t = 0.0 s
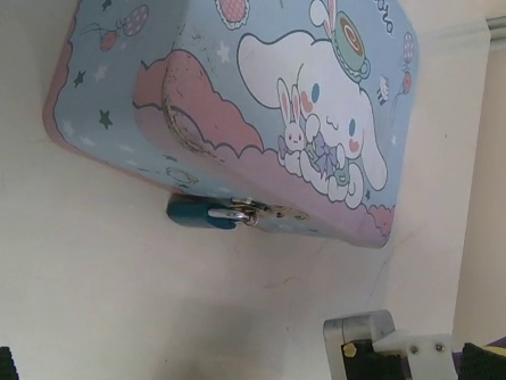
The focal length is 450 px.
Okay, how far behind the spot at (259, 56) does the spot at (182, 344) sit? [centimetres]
around 7.7 cm

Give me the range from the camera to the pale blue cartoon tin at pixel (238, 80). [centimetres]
around 14.4 cm

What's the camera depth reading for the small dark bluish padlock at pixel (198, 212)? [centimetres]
around 20.7 cm

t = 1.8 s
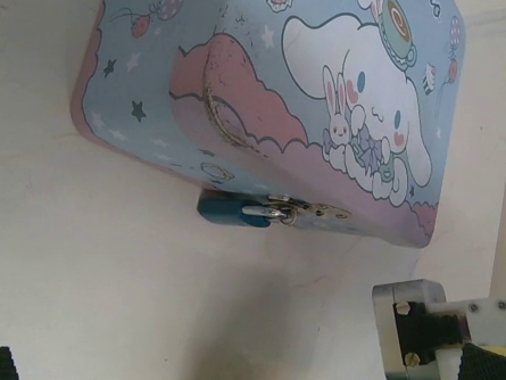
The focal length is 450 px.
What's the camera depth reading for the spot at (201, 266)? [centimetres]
around 21.3 cm

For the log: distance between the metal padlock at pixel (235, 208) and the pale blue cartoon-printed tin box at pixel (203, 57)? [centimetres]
around 9.3 cm

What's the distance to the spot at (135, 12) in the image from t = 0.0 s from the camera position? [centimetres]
around 14.5 cm

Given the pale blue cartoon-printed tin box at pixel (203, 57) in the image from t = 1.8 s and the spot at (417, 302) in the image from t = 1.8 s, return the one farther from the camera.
the spot at (417, 302) in the image from t = 1.8 s

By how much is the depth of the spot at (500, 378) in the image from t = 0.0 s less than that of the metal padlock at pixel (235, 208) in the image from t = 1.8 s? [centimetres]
11.3 cm

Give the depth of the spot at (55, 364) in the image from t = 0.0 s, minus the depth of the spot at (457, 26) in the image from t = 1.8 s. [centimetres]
-7.1 cm

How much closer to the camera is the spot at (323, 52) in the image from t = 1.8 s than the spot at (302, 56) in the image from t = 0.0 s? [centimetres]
2.6 cm

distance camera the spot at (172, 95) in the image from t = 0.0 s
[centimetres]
around 12.2 cm

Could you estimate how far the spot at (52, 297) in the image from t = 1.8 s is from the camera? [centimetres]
around 15.7 cm

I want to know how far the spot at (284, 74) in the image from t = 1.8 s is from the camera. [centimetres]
around 13.4 cm

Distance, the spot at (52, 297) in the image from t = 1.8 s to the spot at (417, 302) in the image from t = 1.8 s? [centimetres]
around 13.8 cm

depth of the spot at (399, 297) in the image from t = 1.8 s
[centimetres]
around 17.9 cm

